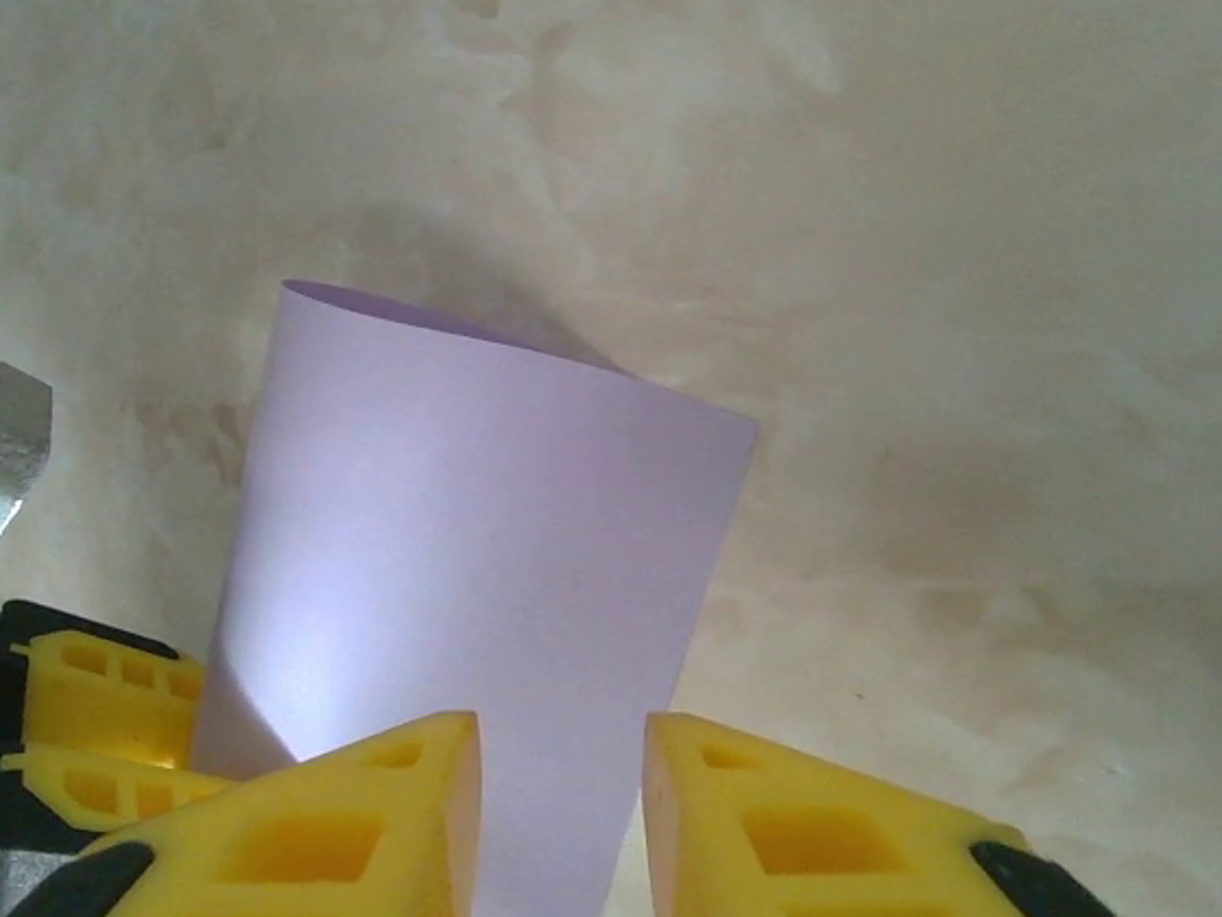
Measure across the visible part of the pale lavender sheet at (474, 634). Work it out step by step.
True size: about 8.7 cm
Endpoints: (233, 556), (669, 698)
Apparent size = sqrt((669 - 233)^2 + (698 - 556)^2) = 459 px
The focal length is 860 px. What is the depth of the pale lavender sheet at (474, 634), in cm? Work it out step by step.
Distance = focal length * true size / apparent size = 860 * 8.7 / 459 = 16.3 cm
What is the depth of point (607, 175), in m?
0.150
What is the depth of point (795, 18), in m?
0.131
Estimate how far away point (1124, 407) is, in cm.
10.8
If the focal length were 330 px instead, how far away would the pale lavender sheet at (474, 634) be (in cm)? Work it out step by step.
Distance = focal length * true size / apparent size = 330 * 8.7 / 459 = 6.3 cm
